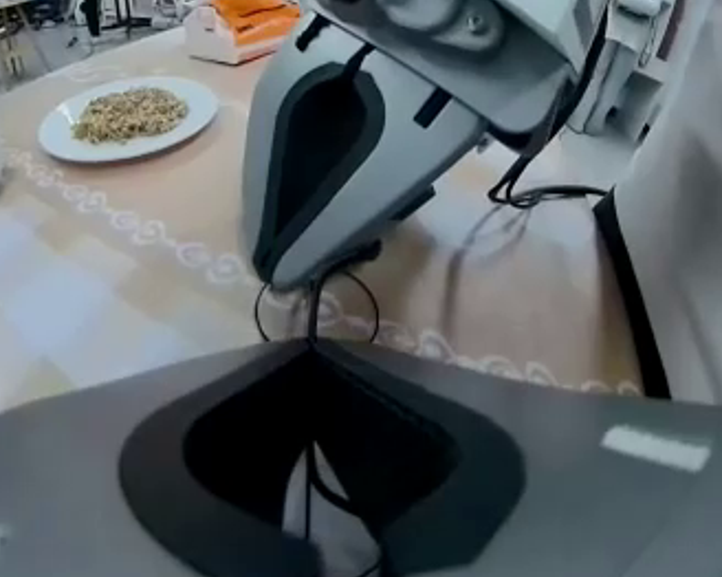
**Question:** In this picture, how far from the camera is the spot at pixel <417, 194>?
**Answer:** I'd say 12.1 cm.

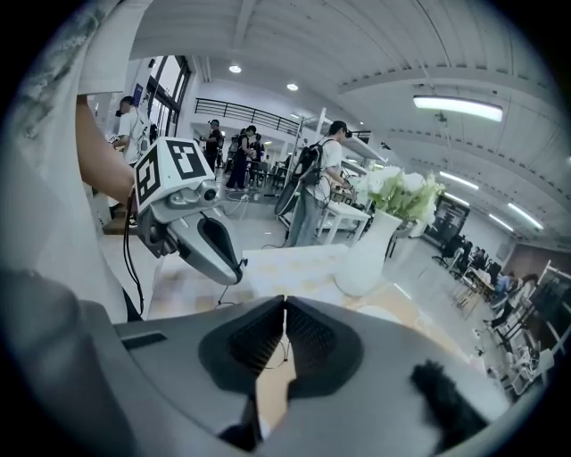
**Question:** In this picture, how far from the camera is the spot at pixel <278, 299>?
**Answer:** I'd say 10.5 cm.

